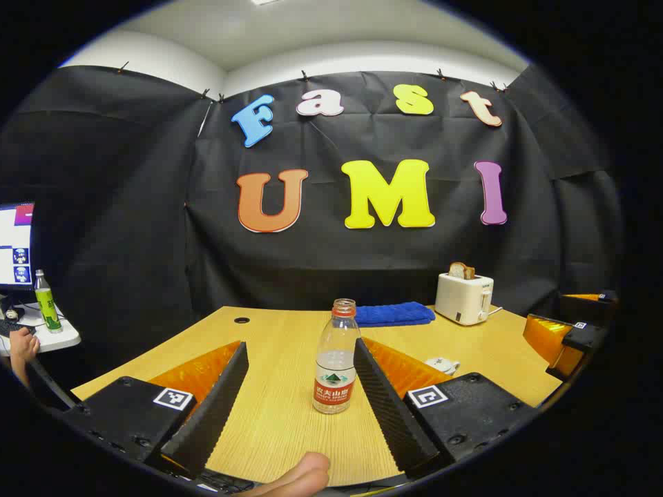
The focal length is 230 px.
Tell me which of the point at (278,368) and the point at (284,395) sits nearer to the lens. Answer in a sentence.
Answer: Of the point at (278,368) and the point at (284,395), the shallower in depth is the point at (284,395).
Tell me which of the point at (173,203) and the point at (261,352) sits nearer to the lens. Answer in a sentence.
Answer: Of the point at (173,203) and the point at (261,352), the shallower in depth is the point at (261,352).
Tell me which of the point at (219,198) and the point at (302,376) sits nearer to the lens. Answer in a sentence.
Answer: Of the point at (219,198) and the point at (302,376), the shallower in depth is the point at (302,376).
